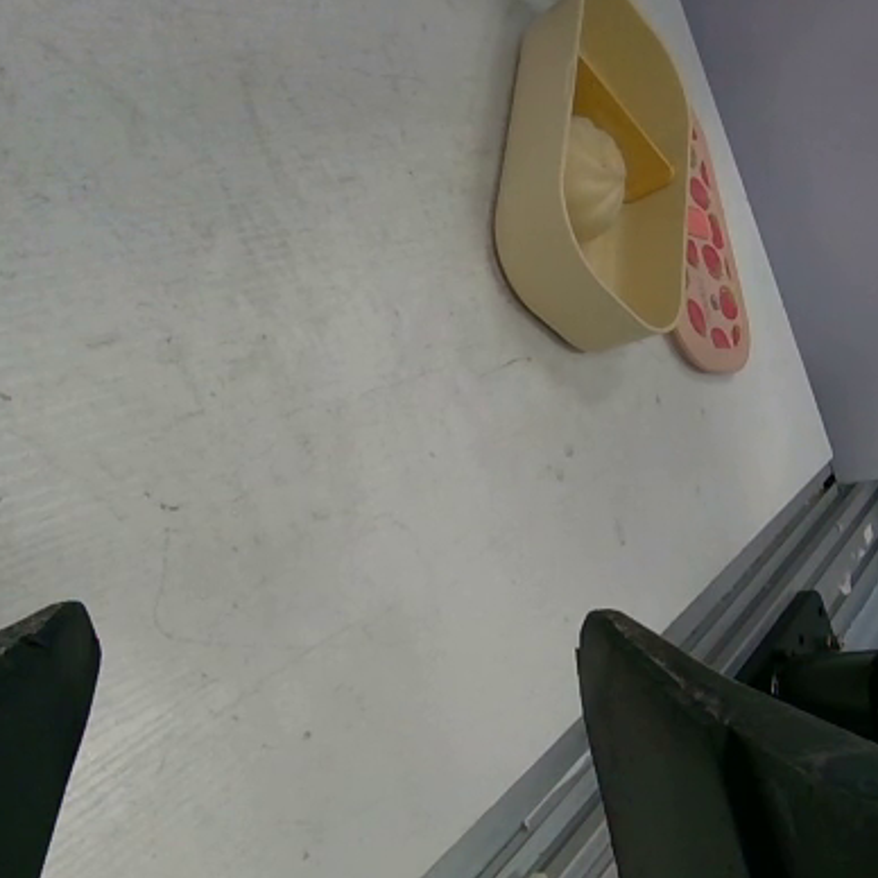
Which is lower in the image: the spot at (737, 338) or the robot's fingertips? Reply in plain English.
In the image, the robot's fingertips appear lower than the spot at (737, 338).

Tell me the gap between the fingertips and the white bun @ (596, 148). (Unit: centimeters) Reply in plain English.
The white bun @ (596, 148) lies roughly 34.9 cm from the fingertips.

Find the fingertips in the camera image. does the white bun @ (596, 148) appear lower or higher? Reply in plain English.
In the camera image, the white bun @ (596, 148) appears higher than the fingertips.

